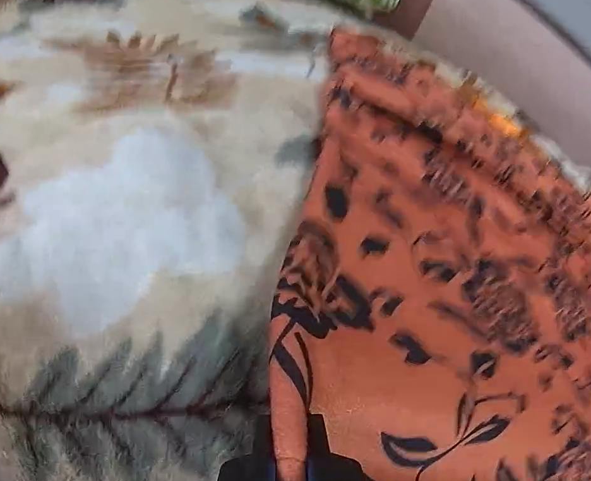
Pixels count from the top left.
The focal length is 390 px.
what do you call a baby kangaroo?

a joey

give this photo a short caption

gripper holding patterned fabric

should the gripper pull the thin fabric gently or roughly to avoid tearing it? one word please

gently

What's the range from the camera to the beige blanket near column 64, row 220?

Approximately 0.145 m.

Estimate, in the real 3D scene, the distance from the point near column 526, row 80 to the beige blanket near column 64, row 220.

Roughly 0.772 m.

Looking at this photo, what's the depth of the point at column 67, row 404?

Its depth is about 0.112 m.

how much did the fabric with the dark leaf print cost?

i can't tell its price from the photo.

